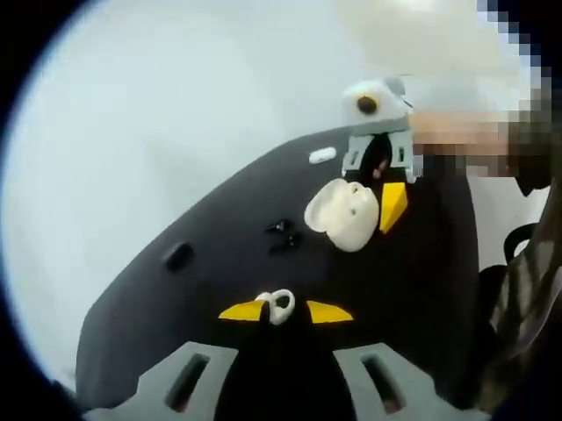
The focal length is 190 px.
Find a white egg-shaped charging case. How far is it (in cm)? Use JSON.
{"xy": [344, 214], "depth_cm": 14.5}
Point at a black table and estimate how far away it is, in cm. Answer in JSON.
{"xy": [212, 289], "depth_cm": 17.7}
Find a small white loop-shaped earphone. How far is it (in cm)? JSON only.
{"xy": [279, 305], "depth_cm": 12.6}
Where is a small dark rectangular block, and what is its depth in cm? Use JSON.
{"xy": [179, 255], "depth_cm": 26.0}
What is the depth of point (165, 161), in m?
0.482
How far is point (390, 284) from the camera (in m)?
0.105
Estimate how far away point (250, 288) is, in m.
0.160
